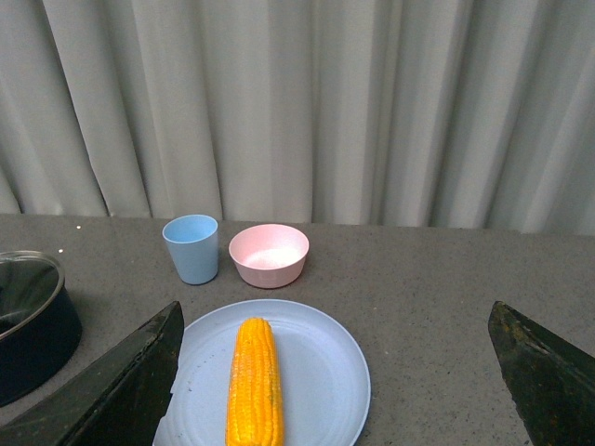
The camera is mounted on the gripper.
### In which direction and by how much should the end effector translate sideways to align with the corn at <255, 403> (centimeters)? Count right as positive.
-4.6

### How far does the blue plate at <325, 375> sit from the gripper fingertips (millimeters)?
335

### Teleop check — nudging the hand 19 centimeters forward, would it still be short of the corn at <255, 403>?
nope

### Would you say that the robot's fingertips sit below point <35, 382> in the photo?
nope

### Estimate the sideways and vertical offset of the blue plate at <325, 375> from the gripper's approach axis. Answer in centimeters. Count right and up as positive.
[2.2, -27.3]

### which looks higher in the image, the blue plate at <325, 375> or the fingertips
the fingertips

